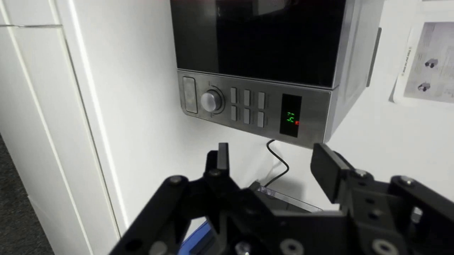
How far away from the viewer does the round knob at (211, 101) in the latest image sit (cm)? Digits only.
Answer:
36.0
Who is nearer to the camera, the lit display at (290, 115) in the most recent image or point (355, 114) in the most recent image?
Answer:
lit display at (290, 115) in the most recent image
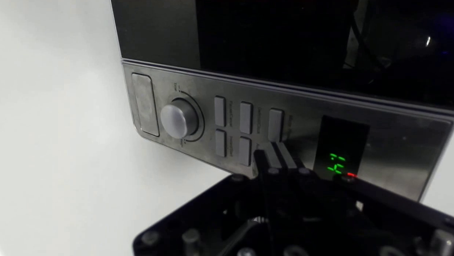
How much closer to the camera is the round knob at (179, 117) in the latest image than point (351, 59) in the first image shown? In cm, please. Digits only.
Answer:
8.6
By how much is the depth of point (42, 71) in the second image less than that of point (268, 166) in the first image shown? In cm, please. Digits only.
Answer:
59.9
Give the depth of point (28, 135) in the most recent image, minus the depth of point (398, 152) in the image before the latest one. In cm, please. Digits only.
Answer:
-44.8
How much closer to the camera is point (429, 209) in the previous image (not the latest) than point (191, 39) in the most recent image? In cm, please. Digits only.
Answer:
8.1
